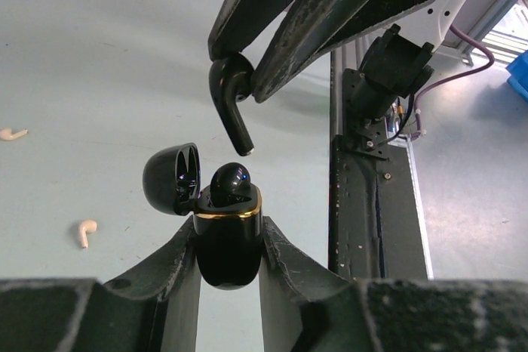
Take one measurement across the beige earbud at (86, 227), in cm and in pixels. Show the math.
Actual size ≈ 2.5 cm
Opposite edges: (80, 241), (91, 219)
Size in pixels = √((91 − 80)² + (241 − 219)²) = 25 px
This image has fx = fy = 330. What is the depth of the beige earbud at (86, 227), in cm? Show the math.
Depth = focal length × actual size ÷ size in pixels = 330 × 2.5 ÷ 25 = 33.0 cm
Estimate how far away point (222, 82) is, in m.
0.099
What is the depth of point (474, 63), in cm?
70.2
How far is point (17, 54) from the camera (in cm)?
49.2
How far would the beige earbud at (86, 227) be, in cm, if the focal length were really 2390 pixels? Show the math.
Depth = focal length × actual size ÷ size in pixels = 2390 × 2.5 ÷ 25 = 239.0 cm
